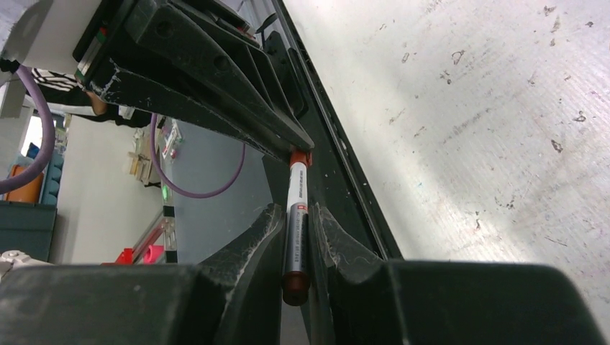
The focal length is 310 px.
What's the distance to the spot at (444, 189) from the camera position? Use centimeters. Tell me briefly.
I'd estimate 29 cm.

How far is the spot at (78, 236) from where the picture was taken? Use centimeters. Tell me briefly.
The depth is 218 cm.

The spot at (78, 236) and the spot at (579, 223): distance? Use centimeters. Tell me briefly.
Somewhere around 269 cm.

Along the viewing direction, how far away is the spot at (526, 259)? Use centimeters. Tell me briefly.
23 cm from the camera.

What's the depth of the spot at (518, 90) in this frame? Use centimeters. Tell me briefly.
25 cm from the camera.

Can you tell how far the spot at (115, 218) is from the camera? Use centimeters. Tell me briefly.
Roughly 237 cm.

